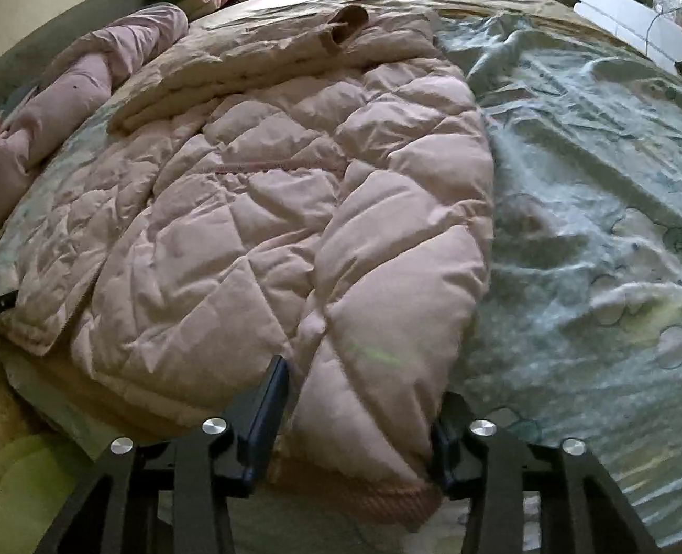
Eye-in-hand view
- Judge whether point [520, 135] lies more than 20 in away from the camera.
= no
- What's the distance from my viewpoint to point [537, 76] in inches? Number only.
= 10.4
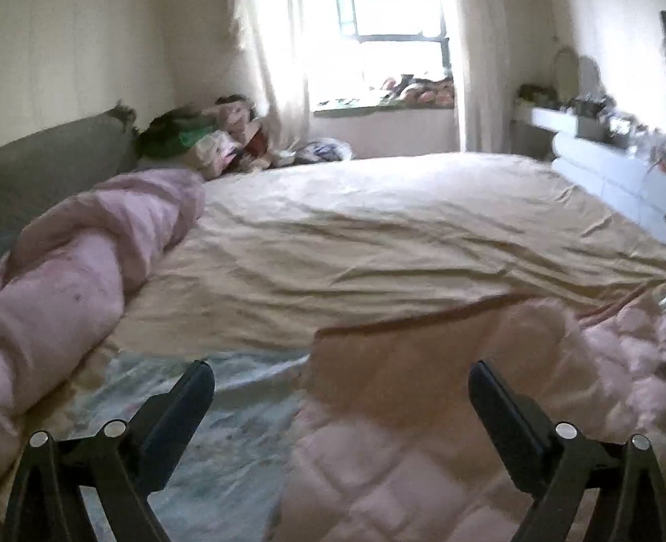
- Judge whether the beige sheet near [391, 239] lies more than 69 in away from the camera.
= no
- What's the distance from my viewpoint to the pale green patterned cloth near [218, 438] in inches? Number only.
= 13.8
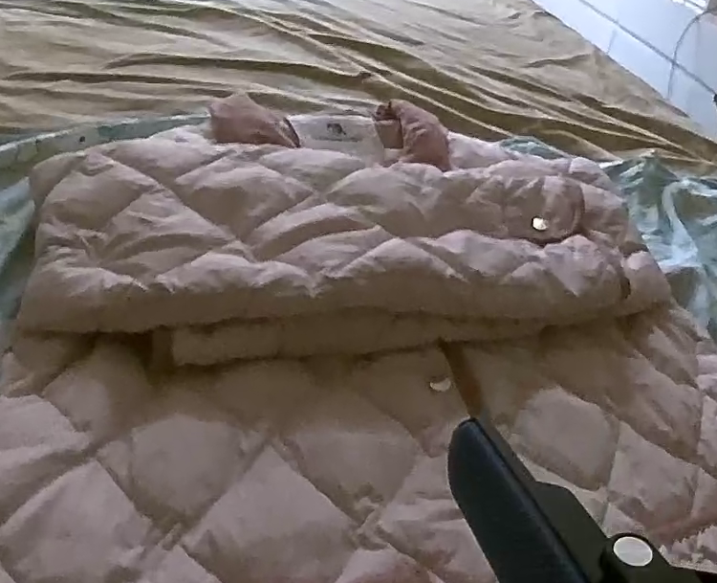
- Judge whether point [455, 572] lies more than 5 in away from the camera.
= yes
- What's the distance from my viewpoint to the pink quilted coat near [301, 515] in inches? Number only.
= 10.9
